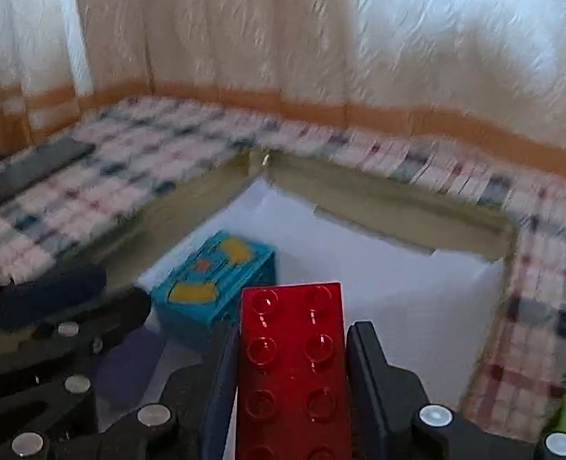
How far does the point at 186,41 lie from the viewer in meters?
0.51

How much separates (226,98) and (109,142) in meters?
0.16

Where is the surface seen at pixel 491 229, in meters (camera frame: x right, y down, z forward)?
(0.123, 0.000, 0.232)

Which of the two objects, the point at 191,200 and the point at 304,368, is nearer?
the point at 304,368

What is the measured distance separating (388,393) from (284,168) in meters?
0.25

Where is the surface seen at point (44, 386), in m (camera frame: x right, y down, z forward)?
(-0.062, 0.040, 0.093)

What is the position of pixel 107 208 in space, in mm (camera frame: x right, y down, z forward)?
(-152, -18, 348)

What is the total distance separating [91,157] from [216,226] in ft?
0.76

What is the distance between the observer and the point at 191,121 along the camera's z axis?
512 mm

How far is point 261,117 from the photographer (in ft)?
1.66

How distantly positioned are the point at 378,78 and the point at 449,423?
1.268ft

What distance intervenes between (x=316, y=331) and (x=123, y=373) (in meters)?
0.10

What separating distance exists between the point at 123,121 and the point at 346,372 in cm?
51.4

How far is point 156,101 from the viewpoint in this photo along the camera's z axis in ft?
1.94

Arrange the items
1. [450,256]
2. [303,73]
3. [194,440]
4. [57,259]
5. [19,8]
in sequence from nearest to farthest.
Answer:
[194,440] → [450,256] → [57,259] → [303,73] → [19,8]

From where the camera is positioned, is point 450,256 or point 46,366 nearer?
point 46,366

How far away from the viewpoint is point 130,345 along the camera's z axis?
6.77 inches

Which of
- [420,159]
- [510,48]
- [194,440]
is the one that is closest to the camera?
[194,440]

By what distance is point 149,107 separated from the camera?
1.859 ft

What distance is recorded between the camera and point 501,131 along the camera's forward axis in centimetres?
37.3

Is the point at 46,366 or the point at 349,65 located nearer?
the point at 46,366

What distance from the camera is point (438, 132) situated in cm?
41.8

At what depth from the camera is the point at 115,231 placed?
0.766ft
